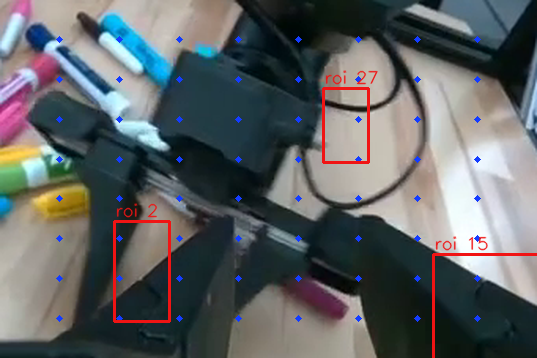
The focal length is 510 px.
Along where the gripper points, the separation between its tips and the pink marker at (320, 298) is fifteen centimetres.
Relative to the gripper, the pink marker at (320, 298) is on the right.
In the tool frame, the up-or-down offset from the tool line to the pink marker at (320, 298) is thirteen centimetres down.
